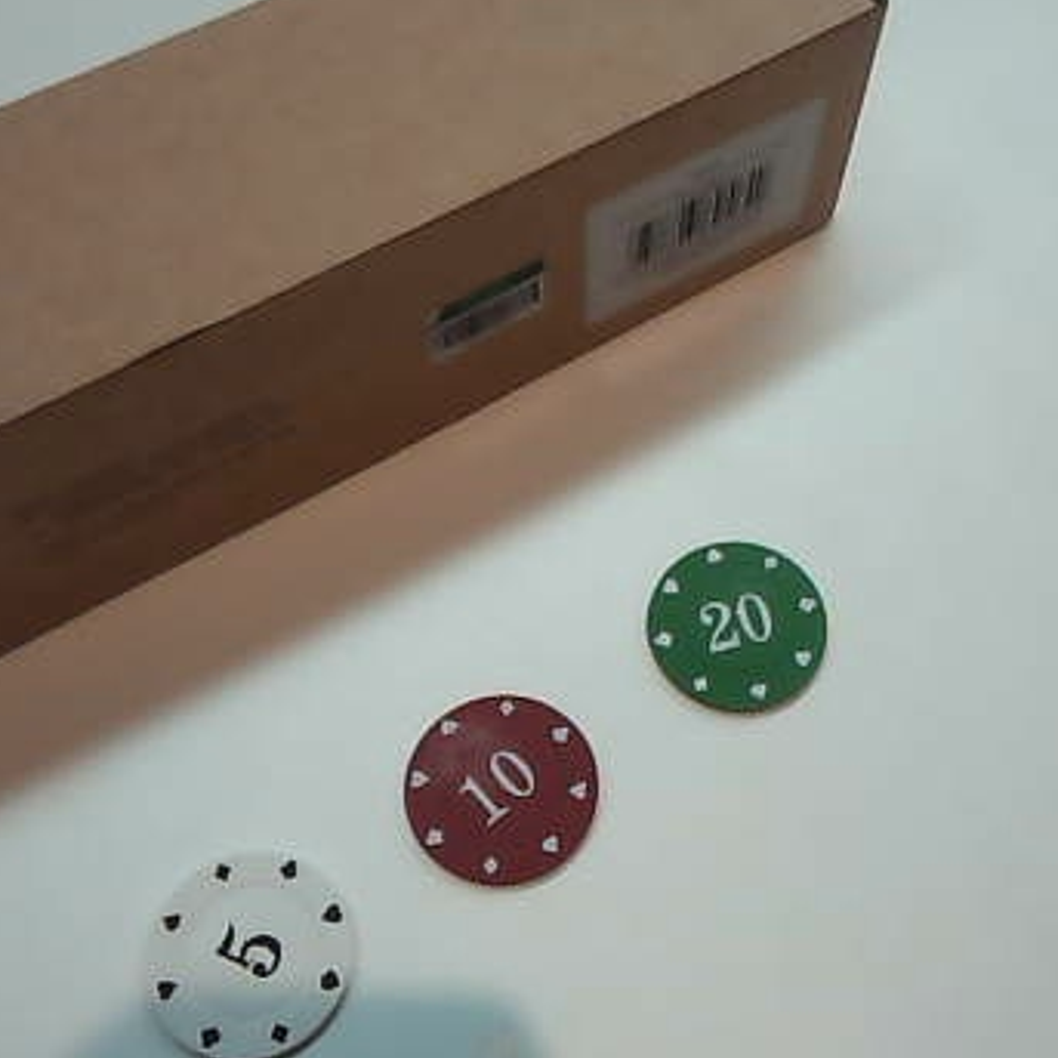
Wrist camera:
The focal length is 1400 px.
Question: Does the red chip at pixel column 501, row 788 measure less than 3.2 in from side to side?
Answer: yep

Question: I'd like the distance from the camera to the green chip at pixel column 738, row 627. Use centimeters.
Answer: Depth: 29.9 cm.

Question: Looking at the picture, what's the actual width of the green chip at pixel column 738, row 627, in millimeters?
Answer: Probably around 38 mm.

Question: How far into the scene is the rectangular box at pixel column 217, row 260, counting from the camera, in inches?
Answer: It's about 9.9 in away.

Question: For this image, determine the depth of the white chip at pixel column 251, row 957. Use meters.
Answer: Looks like 0.266 m.

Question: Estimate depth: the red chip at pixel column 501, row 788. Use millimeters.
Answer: Roughly 282 mm from the viewpoint.

